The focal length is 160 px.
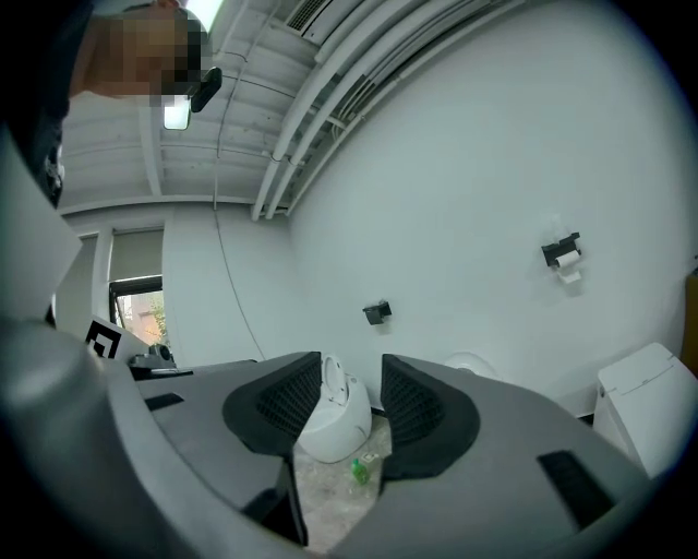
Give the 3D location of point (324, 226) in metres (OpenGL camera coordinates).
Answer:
(-0.248, 0.472, -1.583)

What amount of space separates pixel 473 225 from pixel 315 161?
164.6cm

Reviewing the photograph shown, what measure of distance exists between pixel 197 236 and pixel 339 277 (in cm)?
165.7

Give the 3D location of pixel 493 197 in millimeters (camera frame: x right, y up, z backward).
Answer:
(691, 372, -601)

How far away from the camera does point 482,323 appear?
705mm

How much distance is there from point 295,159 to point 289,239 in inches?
42.31

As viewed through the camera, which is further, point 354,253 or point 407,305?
point 354,253

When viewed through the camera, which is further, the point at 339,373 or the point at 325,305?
the point at 325,305

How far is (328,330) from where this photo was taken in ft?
5.68

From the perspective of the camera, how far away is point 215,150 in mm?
1110

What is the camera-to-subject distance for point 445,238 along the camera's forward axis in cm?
81.4

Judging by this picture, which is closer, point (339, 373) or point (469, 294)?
point (469, 294)

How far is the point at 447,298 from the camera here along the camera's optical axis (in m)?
0.84

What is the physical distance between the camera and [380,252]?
1.15 meters

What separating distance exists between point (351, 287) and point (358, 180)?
880 mm

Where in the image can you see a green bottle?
(358, 472)

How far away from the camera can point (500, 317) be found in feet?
2.10

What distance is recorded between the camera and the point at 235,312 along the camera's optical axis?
1.47 metres
